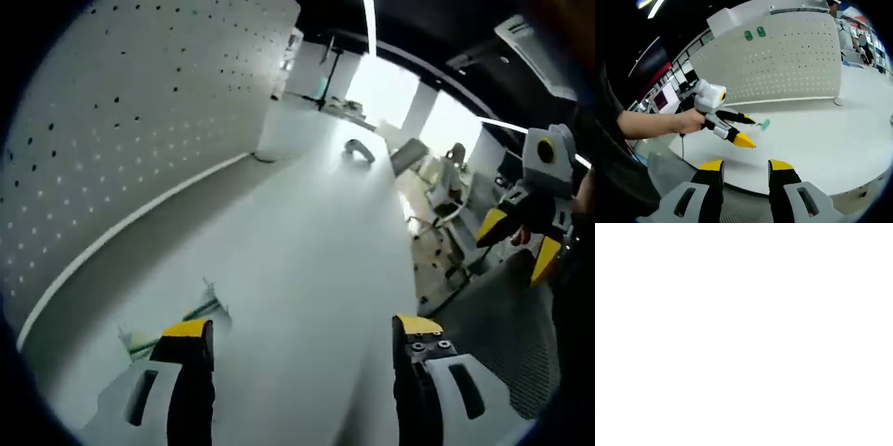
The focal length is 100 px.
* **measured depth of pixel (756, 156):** 27.3 centimetres
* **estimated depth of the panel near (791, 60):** 30.0 centimetres
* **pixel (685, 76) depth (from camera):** 244.5 centimetres
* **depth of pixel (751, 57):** 34.8 centimetres
